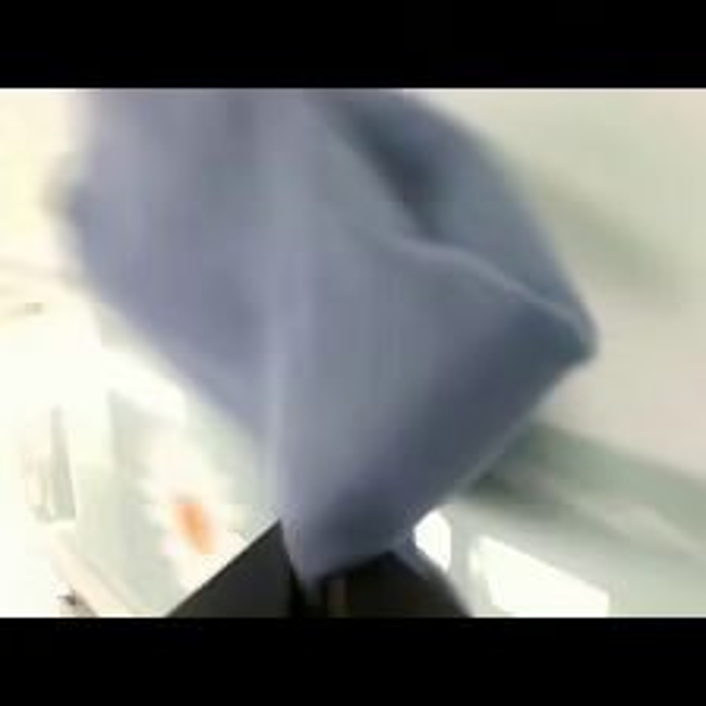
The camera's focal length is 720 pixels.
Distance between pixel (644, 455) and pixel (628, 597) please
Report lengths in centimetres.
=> Around 4.5 centimetres.
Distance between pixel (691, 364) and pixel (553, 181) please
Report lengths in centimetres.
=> Around 6.4 centimetres.
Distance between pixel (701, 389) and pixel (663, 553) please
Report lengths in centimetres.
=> Around 4.9 centimetres.
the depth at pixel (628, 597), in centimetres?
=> About 21.5 centimetres.
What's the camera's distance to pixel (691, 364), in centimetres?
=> Pixel (691, 364) sits about 18.5 centimetres away.
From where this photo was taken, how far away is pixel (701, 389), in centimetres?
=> Estimated at 18.5 centimetres.
